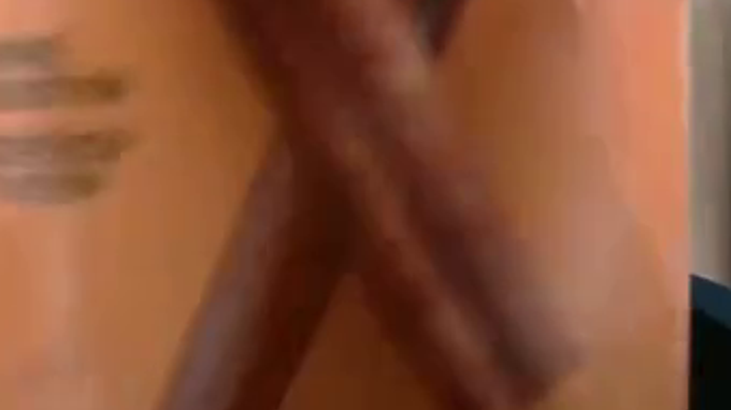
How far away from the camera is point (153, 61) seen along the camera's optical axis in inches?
2.28

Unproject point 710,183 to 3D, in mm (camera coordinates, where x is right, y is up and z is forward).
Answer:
(163, 11, 351)

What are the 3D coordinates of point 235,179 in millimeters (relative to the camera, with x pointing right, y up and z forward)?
(-11, 2, 60)

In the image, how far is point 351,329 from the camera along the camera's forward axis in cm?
6.4

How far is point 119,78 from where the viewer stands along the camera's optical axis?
58mm

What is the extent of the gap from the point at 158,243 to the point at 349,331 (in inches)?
0.74

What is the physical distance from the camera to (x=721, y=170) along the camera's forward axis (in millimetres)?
352

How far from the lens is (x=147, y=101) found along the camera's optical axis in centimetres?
5.8

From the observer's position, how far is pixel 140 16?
0.057 metres

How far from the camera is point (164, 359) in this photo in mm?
61

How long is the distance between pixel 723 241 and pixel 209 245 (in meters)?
0.336

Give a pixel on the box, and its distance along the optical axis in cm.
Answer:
(314,144), 6.1 cm

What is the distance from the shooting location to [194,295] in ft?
0.200
